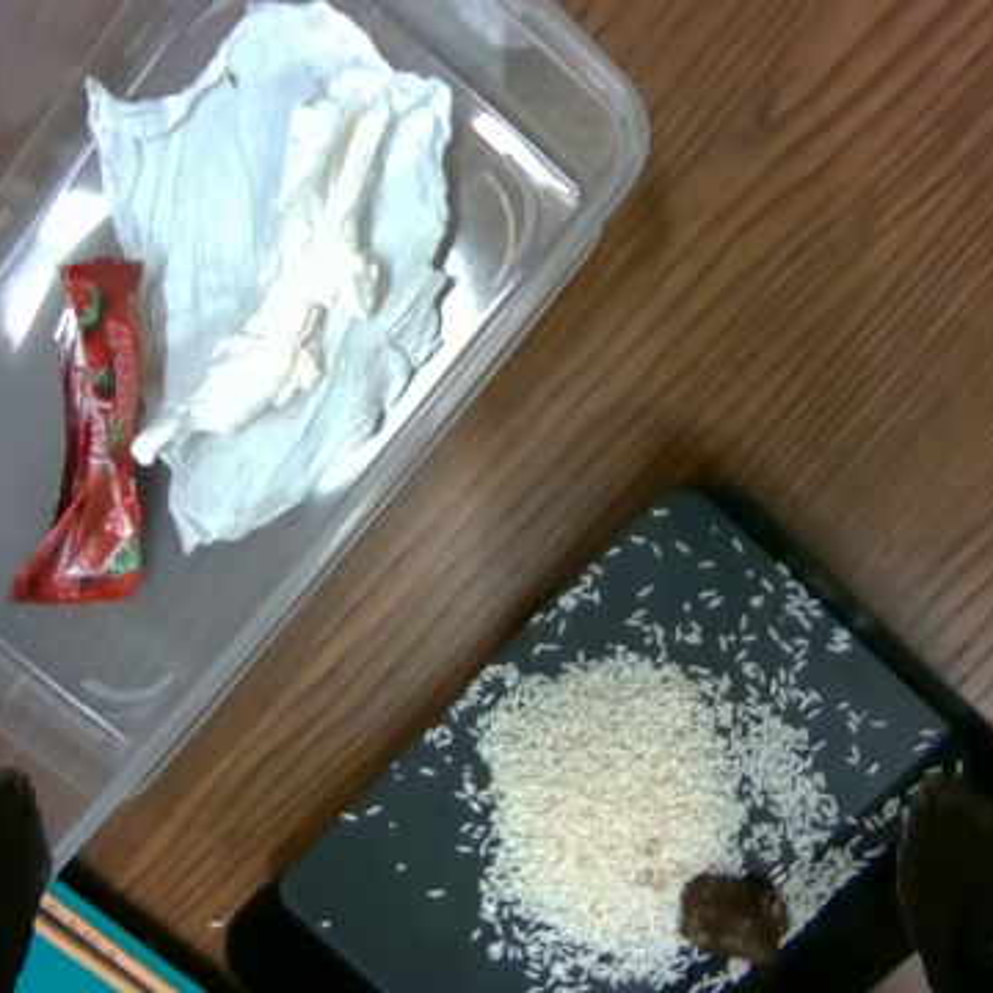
how much do we translate the arm in the plane normal to the approach direction to target the white napkin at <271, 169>
1. right: 2.9 in, up: 1.7 in 2. left: 2.9 in, up: 1.7 in 3. left: 2.9 in, down: 1.7 in 4. right: 2.9 in, down: 1.7 in
2
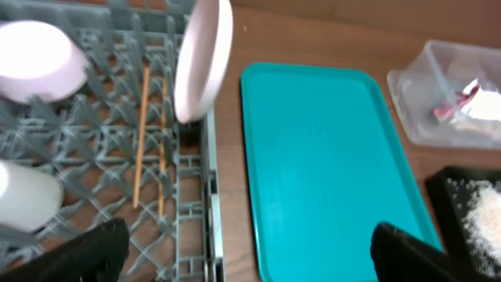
how much do we translate the arm in the plane normal to the approach direction to target the white bowl at <42, 59>
1. right: 10.6 in, up: 0.9 in 2. right: 10.6 in, down: 0.9 in 3. left: 10.6 in, down: 0.9 in 4. left: 10.6 in, up: 0.9 in
4
